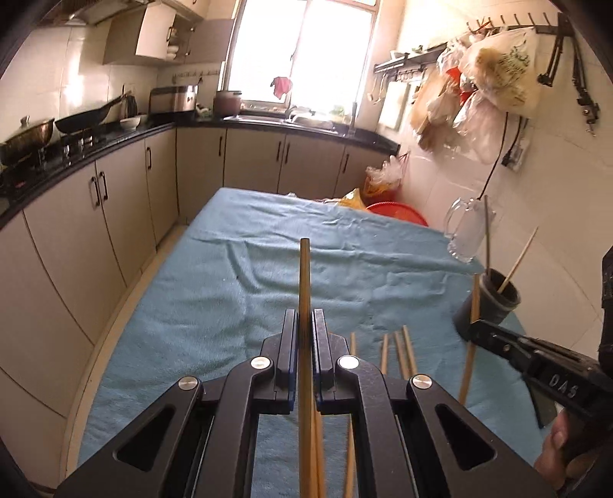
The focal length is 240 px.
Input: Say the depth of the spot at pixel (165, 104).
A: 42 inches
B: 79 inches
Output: A
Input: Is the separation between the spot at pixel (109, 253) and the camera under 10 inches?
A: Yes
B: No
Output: B
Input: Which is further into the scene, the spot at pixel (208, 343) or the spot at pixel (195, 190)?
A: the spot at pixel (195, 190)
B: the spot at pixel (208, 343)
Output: A
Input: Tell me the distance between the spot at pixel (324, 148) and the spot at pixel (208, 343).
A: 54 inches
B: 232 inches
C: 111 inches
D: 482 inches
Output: A
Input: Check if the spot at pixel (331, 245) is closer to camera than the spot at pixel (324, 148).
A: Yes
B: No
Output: A
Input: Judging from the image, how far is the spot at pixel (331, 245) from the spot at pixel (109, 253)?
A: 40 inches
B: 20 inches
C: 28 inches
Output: A
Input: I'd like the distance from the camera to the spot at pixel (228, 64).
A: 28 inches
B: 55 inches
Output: B
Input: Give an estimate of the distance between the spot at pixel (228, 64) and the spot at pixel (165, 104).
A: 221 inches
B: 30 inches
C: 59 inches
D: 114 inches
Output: B
